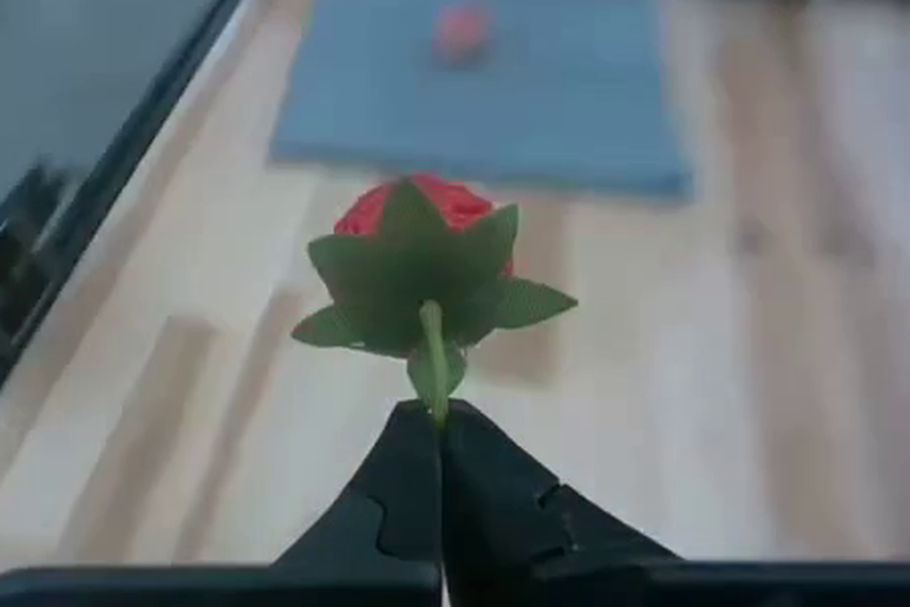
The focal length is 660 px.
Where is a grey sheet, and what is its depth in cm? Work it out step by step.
Location: (544, 117)
Opposite edges: (299, 49), (660, 84)
Size in the image = sqrt((660 - 299)**2 + (84 - 49)**2) = 363 px
True size ~ 22.9 cm
Depth = focal length * true size / size in the image = 660 * 22.9 / 363 = 41.6 cm
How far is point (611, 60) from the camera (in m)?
0.426
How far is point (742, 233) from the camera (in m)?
0.348
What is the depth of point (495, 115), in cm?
39.0
